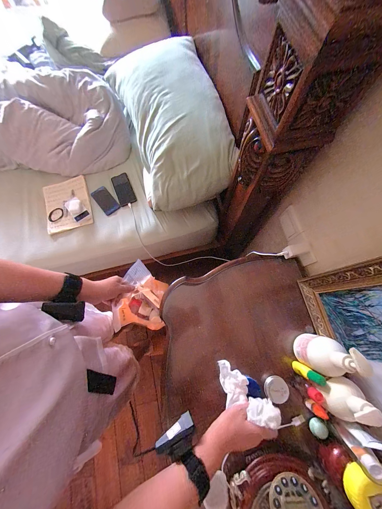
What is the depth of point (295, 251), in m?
0.505
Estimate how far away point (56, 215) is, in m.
0.818
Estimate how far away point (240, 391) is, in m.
0.382
